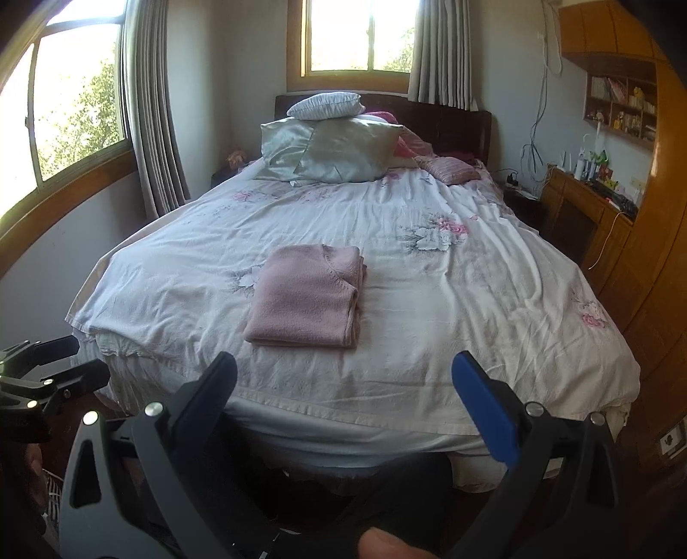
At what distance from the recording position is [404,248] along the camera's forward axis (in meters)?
0.714

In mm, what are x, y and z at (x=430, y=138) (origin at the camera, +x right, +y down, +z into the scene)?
(689, -1132, 1787)

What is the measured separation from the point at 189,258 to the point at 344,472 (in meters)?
0.675

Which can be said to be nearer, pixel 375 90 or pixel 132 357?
pixel 132 357

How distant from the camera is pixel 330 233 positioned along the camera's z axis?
0.779 metres

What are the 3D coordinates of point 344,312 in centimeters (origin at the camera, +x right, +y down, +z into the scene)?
(0.2, 5.7, 48.3)

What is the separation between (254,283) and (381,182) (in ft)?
2.729

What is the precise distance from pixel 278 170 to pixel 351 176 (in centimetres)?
37.9

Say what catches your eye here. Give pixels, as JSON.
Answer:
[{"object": "wooden desk", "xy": [588, 207]}]

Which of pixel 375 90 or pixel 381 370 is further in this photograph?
pixel 375 90

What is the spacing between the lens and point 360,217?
85.3cm

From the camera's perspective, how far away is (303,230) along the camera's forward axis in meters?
0.801

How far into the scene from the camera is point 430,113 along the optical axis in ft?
5.493

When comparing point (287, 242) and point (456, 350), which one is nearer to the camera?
point (456, 350)

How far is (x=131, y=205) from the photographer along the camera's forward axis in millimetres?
1104

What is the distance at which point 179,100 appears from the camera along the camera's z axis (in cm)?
123.9

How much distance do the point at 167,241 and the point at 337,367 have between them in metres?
0.670

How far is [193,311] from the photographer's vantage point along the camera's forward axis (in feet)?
1.716
